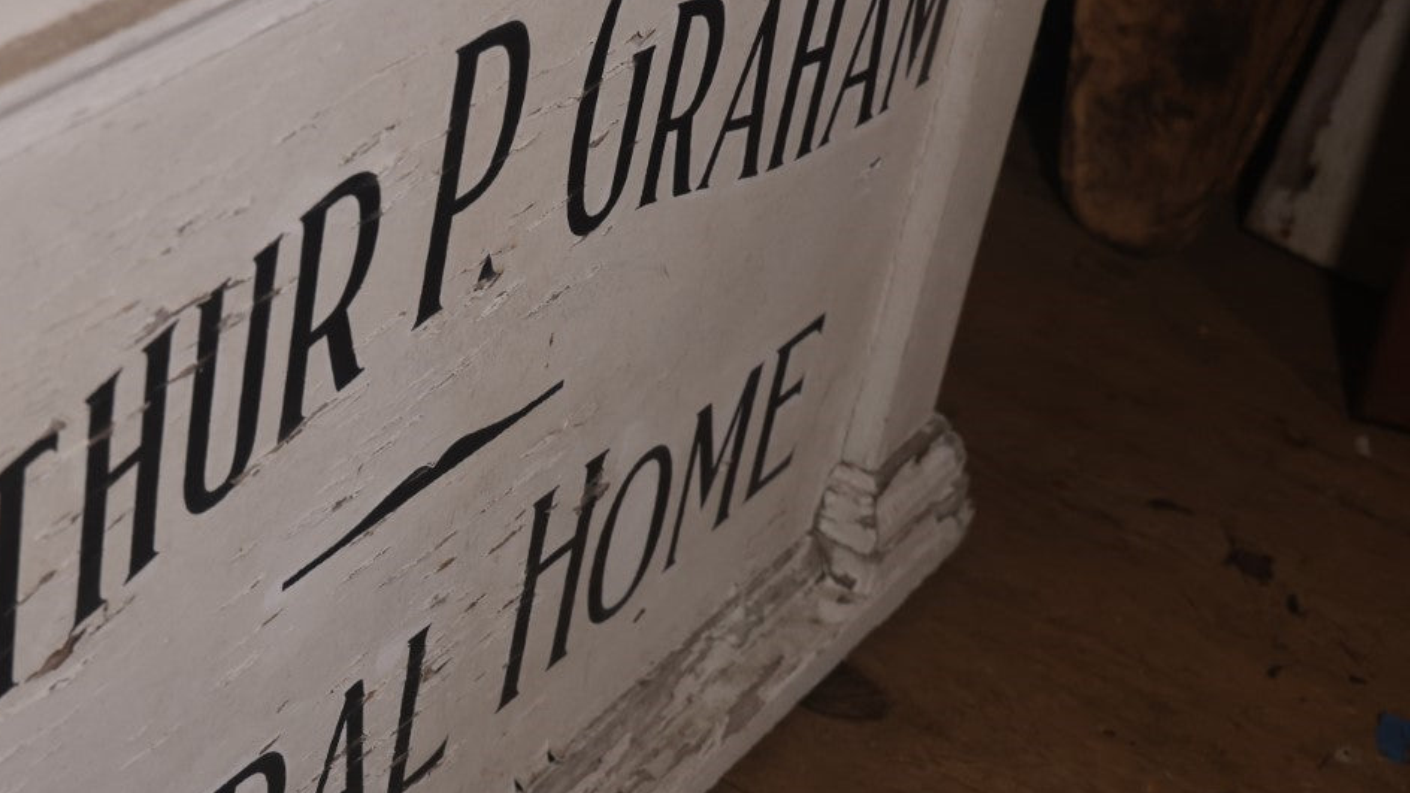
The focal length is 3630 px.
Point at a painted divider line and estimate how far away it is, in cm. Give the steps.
Position in the image: (424, 481)
Endpoints: (284, 584), (563, 380)
Apparent size = √((563 − 284)² + (584 − 380)²) = 346 px
True size ≈ 15.8 cm
Distance = focal length × true size / apparent size = 3630 × 15.8 / 346 = 165.8 cm
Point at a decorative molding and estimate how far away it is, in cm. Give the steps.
Position in the image: (892, 511)
Endpoints: (828, 574), (961, 444)
Apparent size = √((961 − 828)² + (574 − 444)²) = 186 px
True size ≈ 11.5 cm
Distance = focal length × true size / apparent size = 3630 × 11.5 / 186 = 224.4 cm
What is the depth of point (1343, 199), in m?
2.797
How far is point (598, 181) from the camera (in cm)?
166.6
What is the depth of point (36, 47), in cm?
126.9
